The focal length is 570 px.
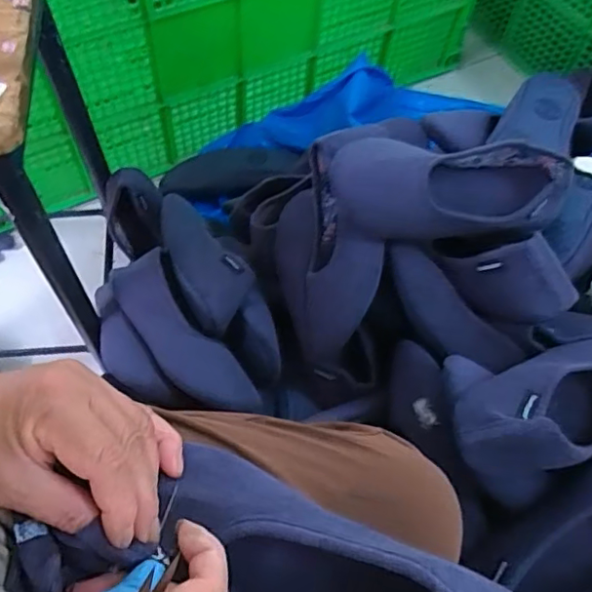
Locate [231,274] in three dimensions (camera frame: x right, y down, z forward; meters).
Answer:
(-0.074, -0.023, 0.638)

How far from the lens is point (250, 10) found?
89.3 centimetres

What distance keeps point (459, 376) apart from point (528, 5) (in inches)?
39.56

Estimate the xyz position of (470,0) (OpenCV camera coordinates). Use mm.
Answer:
(319, -548, 1115)

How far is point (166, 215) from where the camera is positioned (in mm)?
742

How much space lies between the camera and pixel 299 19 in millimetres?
946

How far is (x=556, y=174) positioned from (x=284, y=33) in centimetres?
54.4

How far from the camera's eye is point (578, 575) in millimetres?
480

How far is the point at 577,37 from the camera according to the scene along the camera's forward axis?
1127 millimetres

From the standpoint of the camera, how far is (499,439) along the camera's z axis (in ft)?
1.50

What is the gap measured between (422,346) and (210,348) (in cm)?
22.5

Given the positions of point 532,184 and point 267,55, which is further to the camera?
point 267,55

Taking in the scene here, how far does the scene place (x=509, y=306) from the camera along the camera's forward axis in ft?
1.89

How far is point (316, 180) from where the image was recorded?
65.3 cm

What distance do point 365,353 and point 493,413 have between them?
193 mm

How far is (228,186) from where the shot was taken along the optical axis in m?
1.00

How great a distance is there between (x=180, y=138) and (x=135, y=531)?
34.95 inches

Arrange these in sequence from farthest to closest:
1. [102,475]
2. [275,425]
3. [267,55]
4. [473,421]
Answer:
[267,55], [473,421], [275,425], [102,475]

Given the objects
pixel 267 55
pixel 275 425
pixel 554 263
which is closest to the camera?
pixel 275 425

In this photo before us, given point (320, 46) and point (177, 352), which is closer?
point (177, 352)

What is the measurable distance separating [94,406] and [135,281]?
424 mm

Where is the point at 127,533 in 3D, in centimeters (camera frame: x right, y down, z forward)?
(-8.2, 11.5, 26.8)

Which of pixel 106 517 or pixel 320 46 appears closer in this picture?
pixel 106 517
